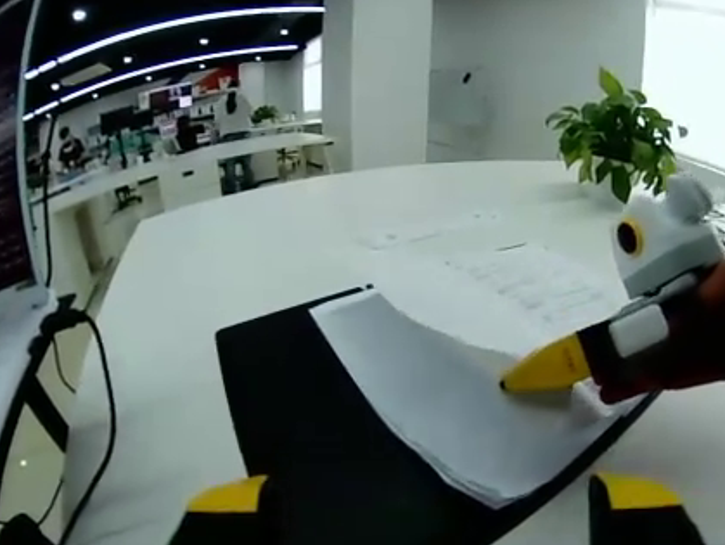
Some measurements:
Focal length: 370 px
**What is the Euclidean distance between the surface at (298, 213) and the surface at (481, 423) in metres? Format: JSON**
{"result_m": 0.62}

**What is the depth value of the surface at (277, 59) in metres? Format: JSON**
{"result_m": 6.64}

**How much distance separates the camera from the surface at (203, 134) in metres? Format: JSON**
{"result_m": 4.08}

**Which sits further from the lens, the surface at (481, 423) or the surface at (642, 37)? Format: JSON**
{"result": "surface at (642, 37)"}

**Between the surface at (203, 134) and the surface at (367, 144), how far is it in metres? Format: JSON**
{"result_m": 2.50}

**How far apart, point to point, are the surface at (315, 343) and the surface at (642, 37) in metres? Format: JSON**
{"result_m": 2.85}

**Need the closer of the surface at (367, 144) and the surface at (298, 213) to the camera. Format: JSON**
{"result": "surface at (298, 213)"}

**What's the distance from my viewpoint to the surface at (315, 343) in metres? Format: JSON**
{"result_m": 0.36}

